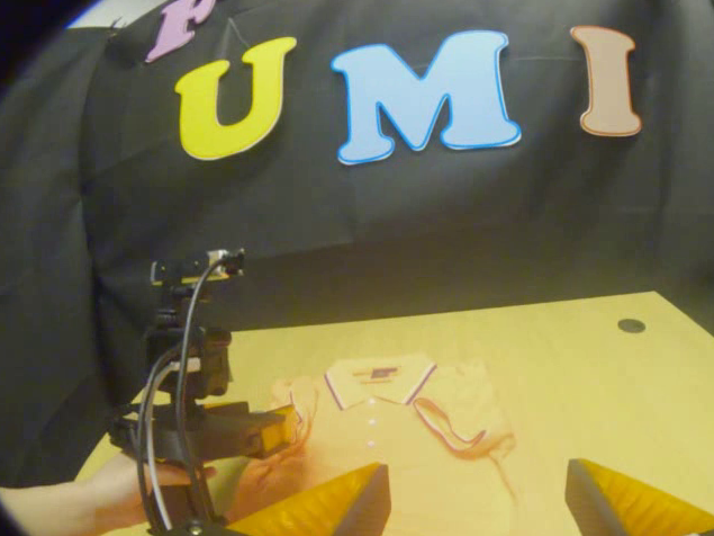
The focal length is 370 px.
Prompt: which of the shirt at column 440, row 529 and the surface at column 205, row 153 does the camera see from farther away
Response: The surface at column 205, row 153.

Prompt: Depth reading at the surface at column 385, row 179?
Response: 26.4 inches.

Prompt: Give me the range from the camera to the surface at column 304, row 487.
Response: 13.0 inches.

Prompt: Which one is more in the foreground, the surface at column 241, row 530 or the surface at column 577, row 78?
Response: The surface at column 241, row 530.

Prompt: In terms of depth, which comes first from the camera: the surface at column 590, row 377 or the surface at column 406, row 113?
Response: The surface at column 590, row 377.

